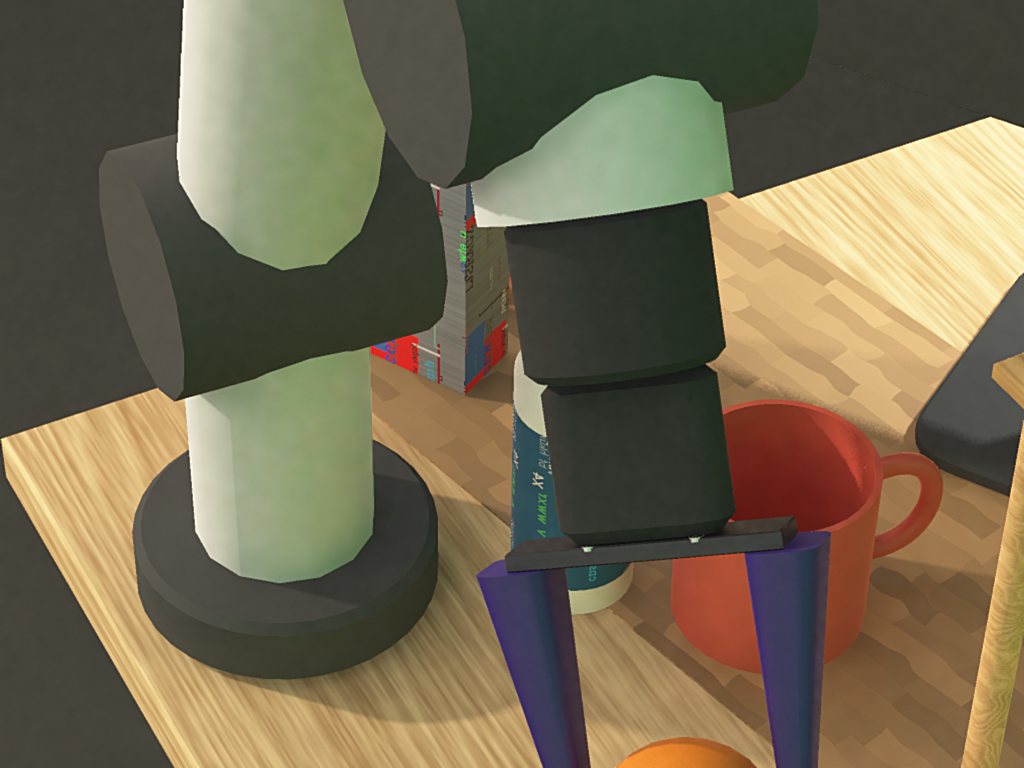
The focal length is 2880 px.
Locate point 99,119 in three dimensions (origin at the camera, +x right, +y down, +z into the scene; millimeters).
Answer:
(-395, -253, 2758)

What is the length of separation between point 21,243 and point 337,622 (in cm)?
144.9

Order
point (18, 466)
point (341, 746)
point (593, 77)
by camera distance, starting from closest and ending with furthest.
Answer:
point (593, 77), point (341, 746), point (18, 466)

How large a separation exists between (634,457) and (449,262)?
1.575ft

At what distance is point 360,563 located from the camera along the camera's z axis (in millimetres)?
1257

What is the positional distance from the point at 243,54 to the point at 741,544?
28.1 centimetres

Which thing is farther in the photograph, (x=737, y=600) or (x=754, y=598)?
(x=737, y=600)

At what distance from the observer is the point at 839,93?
2.808 m

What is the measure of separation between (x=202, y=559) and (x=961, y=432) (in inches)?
14.44

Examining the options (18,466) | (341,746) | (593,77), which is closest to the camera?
(593,77)

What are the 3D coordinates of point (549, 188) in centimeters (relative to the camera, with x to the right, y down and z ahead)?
(1.1, -5.7, 83.8)

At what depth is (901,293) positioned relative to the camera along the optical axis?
4.776ft

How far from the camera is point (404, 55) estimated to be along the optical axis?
0.856m

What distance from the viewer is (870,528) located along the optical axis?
1228 mm

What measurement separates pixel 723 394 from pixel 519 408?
198 mm

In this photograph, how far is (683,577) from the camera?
4.118 feet

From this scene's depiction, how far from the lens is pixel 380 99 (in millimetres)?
888

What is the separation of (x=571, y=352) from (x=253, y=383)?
13.45 inches

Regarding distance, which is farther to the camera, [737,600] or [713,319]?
[737,600]

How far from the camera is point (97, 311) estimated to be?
2545mm

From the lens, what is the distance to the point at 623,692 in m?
1.250

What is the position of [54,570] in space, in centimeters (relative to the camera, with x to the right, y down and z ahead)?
(-36.6, 14.9, 230.5)

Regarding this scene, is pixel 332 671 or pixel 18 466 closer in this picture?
pixel 332 671
